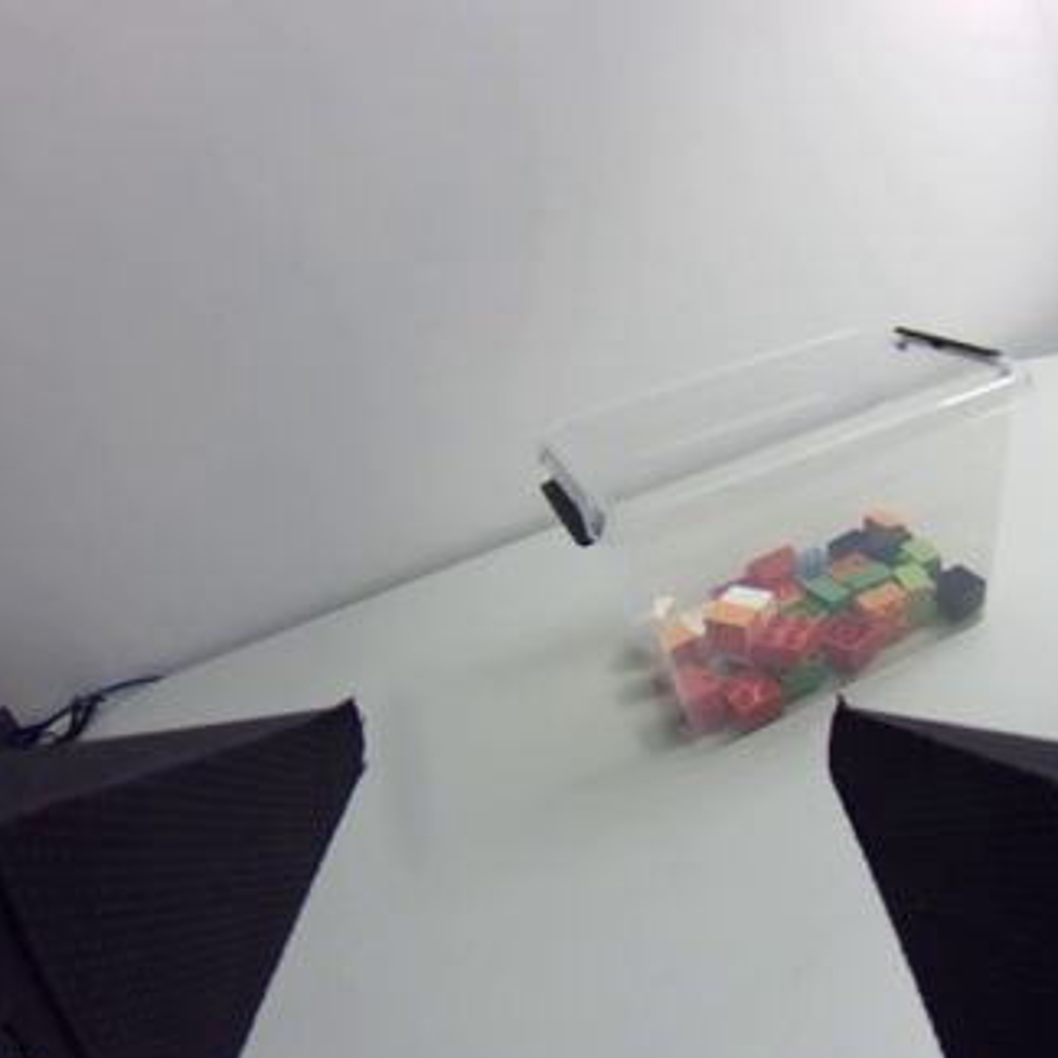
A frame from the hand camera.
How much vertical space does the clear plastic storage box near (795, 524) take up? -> 17.8 centimeters.
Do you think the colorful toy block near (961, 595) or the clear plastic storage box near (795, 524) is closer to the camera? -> The clear plastic storage box.
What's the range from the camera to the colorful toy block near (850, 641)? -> 43.4 centimeters.
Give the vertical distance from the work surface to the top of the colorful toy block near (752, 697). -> 4.1 centimeters.
